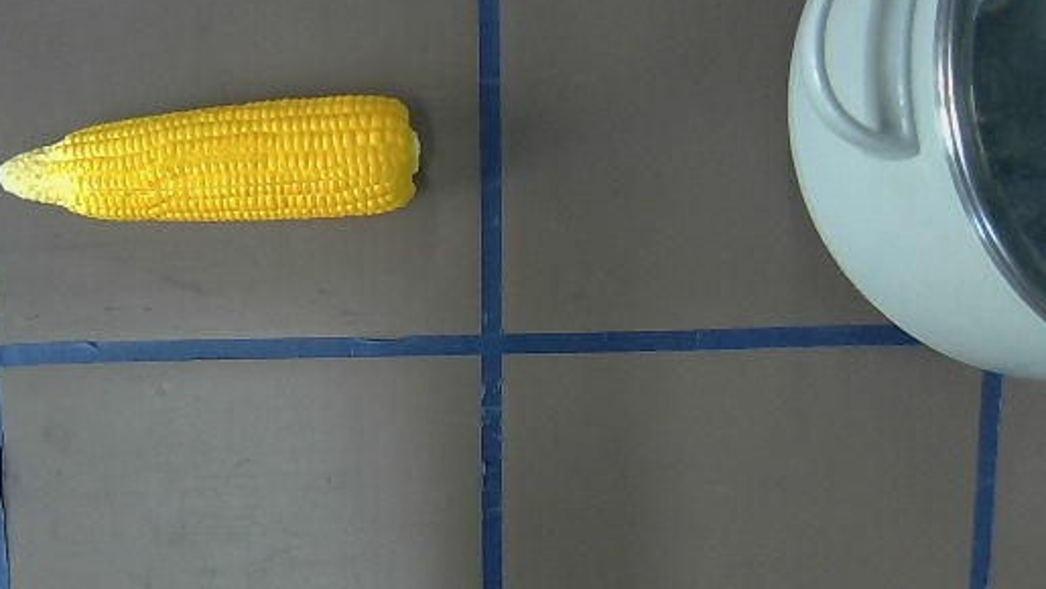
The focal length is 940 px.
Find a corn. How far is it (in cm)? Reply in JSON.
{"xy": [299, 157], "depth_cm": 39.3}
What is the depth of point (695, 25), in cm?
42.9
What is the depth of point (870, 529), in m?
0.457
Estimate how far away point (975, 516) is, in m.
0.456
